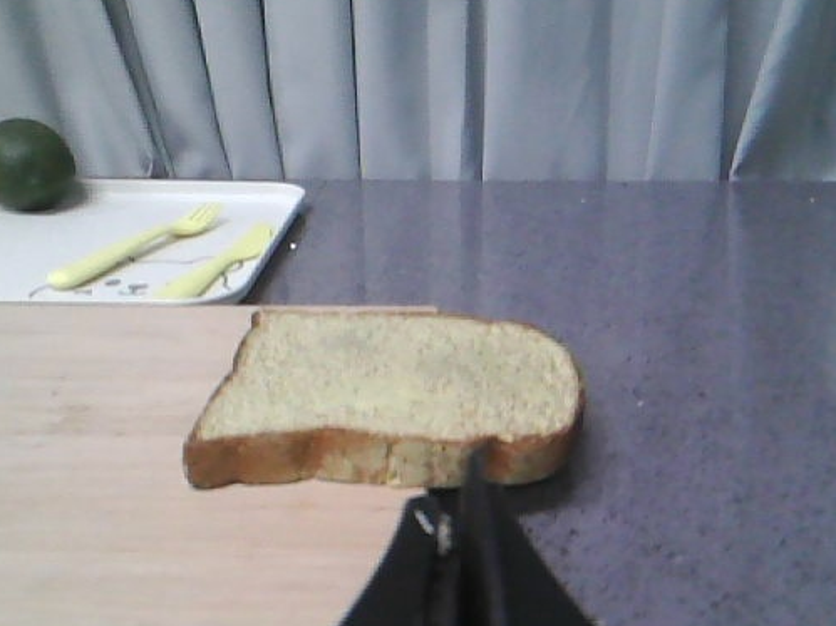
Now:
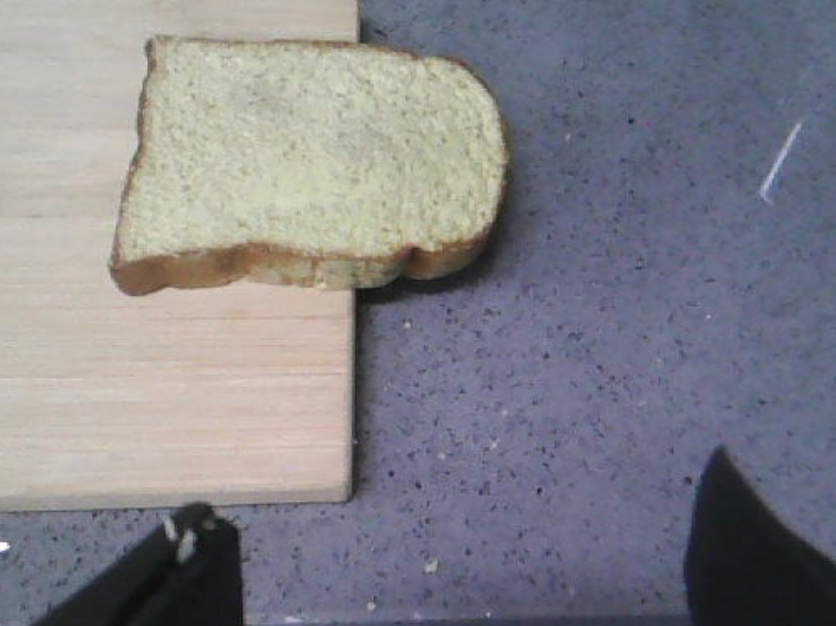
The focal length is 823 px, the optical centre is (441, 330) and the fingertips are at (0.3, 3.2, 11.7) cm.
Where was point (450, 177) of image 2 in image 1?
[526, 393]
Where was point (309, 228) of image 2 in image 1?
[385, 419]
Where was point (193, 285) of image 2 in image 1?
[263, 479]
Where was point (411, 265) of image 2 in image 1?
[489, 461]
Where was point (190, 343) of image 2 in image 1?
[250, 527]
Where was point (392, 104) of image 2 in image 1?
[469, 347]
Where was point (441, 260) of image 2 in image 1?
[521, 454]
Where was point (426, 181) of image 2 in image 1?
[503, 394]
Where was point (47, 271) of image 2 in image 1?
[119, 471]
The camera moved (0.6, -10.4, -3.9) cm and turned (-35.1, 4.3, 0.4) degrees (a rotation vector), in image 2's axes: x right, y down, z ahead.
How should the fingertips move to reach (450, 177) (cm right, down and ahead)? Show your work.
Same point in image 1: (526, 393)
Lens distortion: small
Without the rotation = (526, 393) rotated by (35.1, -4.3, -0.4) degrees = (469, -159)
Parallax in y = -159 - 177 = -336 px
Pixels from centre = -159 - 330 = -489 px
Depth = (focal length * move down - pixels from centre * move ahead) / parallax = (823 * (-10.4) - (-489) * (-3.9)) / (-336) = (-8559.2 - 1907.1) / (-336) = -10466.3 / (-336) = 31.1 cm
Right of the camera = (x - centre x) * depth / focal length = (450 - 441) * 31.1 / 823 = 0.3 cm
Down from the camera = (y - centre y) * depth / focal length = (177 - 330) * 31.1 / 823 = -5.8 cm
From the fingertips = (right, down, depth) - fingertips = (0.3, -5.8, 31.1) - (0.3, 3.2, 11.7) = (0.0, -9.0, 19.4) cm
Between the fingers? no
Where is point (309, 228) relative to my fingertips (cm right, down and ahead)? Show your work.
Same point in image 1: (385, 419)
Lens distortion: small
Without the rotation = (385, 419) rotated by (35.1, -4.3, -0.4) degrees = (307, -126)
Parallax in y = -126 - 228 = -354 px
Pixels from centre = -126 - 330 = -456 px
Depth = (focal length * move down - pixels from centre * move ahead) / parallax = (823 * (-10.4) - (-456) * (-3.9)) / (-354) = (-8559.2 - 1778.4) / (-354) = -10337.6 / (-354) = 29.2 cm
Right of the camera = (x - centre x) * depth / focal length = (309 - 441) * 29.2 / 823 = -4.7 cm
Down from the camera = (y - centre y) * depth / focal length = (228 - 330) * 29.2 / 823 = -3.6 cm
From the fingertips = (right, down, depth) - fingertips = (-4.7, -3.6, 29.2) - (0.3, 3.2, 11.7) = (-5.0, -6.8, 17.5) cm
Between the fingers? no
